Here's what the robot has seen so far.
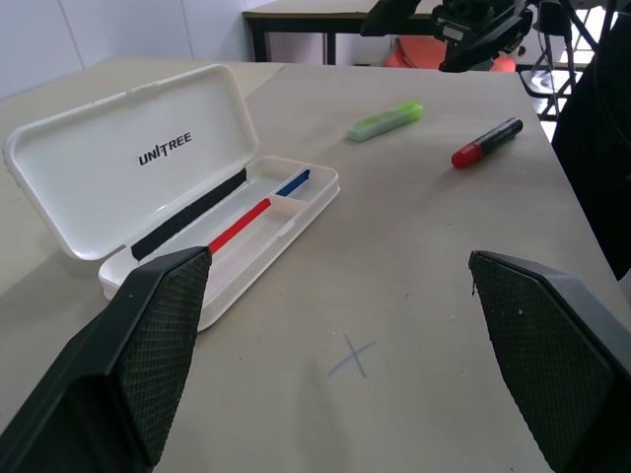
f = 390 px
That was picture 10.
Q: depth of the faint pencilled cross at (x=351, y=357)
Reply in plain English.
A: It's about 19.2 centimeters away.
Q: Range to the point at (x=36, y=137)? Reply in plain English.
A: 19.8 centimeters.
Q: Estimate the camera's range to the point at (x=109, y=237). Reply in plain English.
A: Approximately 24.4 centimeters.
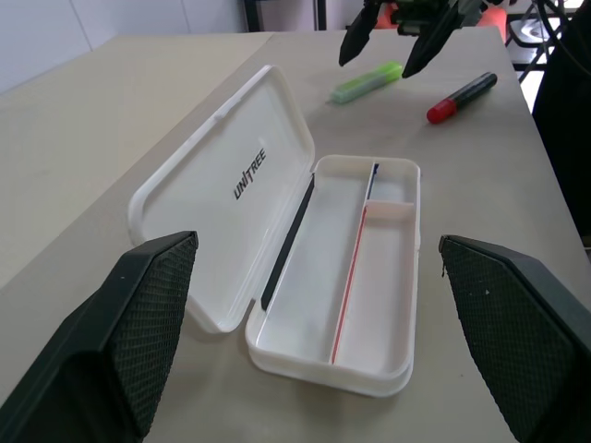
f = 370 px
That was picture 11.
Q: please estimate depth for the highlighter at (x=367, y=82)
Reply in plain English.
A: Maybe 43.0 centimeters.
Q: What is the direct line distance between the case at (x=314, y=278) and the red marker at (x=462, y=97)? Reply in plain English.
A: That's roughly 27.0 centimeters.
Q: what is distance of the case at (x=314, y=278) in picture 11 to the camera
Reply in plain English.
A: Maybe 20.8 centimeters.
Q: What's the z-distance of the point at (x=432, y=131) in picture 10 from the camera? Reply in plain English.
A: Roughly 42.8 centimeters.
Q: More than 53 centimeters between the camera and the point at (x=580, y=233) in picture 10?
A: no
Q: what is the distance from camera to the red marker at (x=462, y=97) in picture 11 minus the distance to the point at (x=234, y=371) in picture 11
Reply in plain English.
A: About 18.7 centimeters further away.
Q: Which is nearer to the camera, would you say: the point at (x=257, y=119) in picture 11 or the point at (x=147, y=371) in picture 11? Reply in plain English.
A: That would be the point at (x=147, y=371) in picture 11.
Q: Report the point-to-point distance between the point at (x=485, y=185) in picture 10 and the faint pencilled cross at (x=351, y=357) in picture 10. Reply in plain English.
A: My estimate is 21.0 centimeters.
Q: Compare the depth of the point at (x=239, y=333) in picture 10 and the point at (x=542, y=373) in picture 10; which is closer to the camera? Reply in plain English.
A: Pretty sure it's the point at (x=542, y=373) in picture 10.
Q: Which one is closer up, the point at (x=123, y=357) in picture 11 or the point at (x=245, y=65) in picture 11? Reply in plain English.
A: It's the point at (x=123, y=357) in picture 11.
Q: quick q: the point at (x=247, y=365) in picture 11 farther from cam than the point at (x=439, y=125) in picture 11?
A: no
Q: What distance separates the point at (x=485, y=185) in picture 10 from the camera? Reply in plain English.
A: About 32.5 centimeters.
